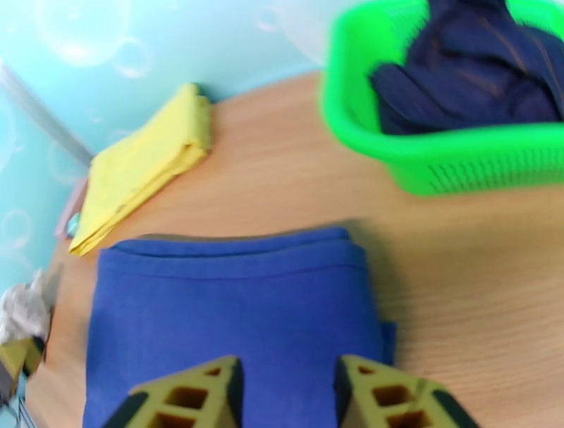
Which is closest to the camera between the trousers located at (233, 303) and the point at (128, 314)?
trousers located at (233, 303)
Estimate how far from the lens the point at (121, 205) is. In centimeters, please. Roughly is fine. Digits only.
40
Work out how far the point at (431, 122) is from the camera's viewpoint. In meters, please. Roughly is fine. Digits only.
0.22
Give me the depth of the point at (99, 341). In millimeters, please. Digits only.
281
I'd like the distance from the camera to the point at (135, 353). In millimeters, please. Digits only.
246
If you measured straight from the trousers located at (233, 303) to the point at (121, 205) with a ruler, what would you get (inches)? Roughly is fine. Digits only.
11
